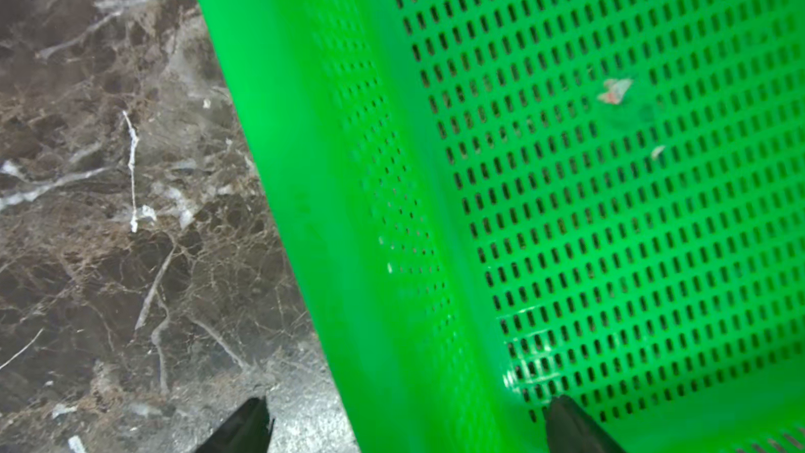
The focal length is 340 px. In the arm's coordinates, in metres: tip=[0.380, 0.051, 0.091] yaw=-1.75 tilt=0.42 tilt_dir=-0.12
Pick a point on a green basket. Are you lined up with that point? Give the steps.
Green basket: pixel (641, 256)
Where the gripper would land: (406, 321)
Offset right in the image ≈ 0.112 m
Offset up in the image ≈ 0.031 m
Image right, in the arm's axes = (cos(yaw), sin(yaw)) = (cos(-1.75), sin(-1.75)) = (-0.178, -0.984)
Image up, in the arm's axes = (-sin(yaw), cos(yaw)) = (0.984, -0.178)
Move = offset right × image right + offset up × image up = 0.112 × (-0.178, -0.984) + 0.031 × (0.984, -0.178) = (0.011, -0.116) m
New position = tip + move = (0.380, 0.051) + (0.011, -0.116) = (0.391, -0.065) m
Length of the move = √(0.011² + (-0.116)²) = 0.117 m
Lined up (within 0.02 m)? 0.117 ≥ 0.02, so no
